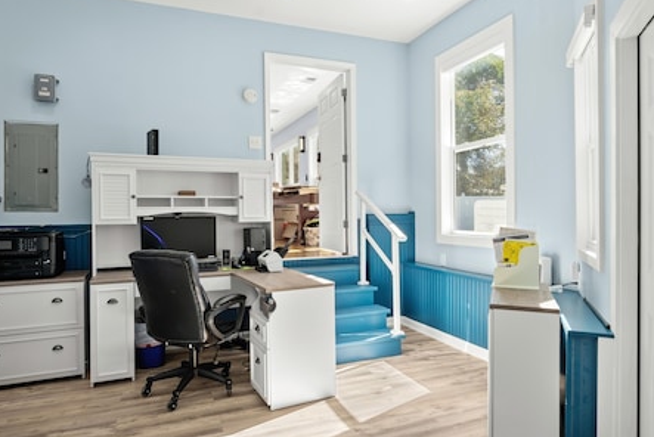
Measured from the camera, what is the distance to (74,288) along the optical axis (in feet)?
11.0

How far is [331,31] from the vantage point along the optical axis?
4644 millimetres

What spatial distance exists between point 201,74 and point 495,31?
2.64 metres

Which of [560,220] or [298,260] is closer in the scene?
[560,220]

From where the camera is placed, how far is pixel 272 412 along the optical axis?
110 inches

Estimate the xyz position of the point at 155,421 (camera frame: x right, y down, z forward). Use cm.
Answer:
(-103, 122, 269)

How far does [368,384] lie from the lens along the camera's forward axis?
127 inches

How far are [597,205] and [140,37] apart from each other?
3.82 meters

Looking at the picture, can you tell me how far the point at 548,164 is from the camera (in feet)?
10.5

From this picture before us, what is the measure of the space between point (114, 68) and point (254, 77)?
126cm

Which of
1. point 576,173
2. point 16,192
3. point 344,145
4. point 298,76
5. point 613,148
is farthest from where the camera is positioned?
point 298,76

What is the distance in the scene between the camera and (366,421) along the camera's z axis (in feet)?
8.80

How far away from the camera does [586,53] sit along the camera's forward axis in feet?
8.39

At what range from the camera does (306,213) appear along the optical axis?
744 centimetres

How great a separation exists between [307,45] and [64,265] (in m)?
3.06

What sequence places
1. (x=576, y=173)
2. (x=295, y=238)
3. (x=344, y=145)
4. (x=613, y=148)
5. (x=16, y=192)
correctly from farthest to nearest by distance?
1. (x=295, y=238)
2. (x=344, y=145)
3. (x=16, y=192)
4. (x=576, y=173)
5. (x=613, y=148)

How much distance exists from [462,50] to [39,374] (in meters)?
4.38

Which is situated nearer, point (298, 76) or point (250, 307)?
point (250, 307)

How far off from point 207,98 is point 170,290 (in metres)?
2.10

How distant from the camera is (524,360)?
2.22 metres

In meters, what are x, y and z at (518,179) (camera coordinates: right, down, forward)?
(1.51, -0.31, 3.50)

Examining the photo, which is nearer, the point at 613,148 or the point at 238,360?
the point at 613,148

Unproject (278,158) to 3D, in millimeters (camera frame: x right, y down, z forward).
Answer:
(-1193, -1468, 10847)
